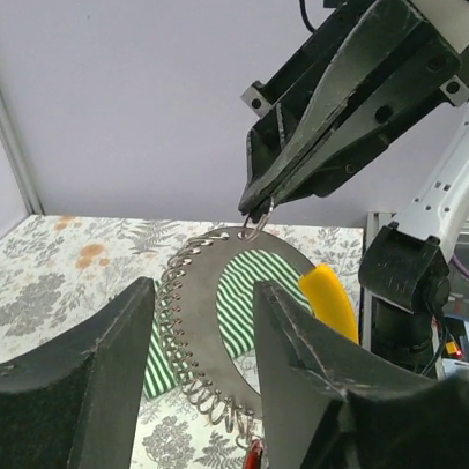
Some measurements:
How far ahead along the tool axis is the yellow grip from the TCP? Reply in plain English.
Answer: The remaining forward travel before the fingers are even with the yellow grip is 31 millimeters.
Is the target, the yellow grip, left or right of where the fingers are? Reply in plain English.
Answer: Relative to the gripper, the yellow grip is on the right.
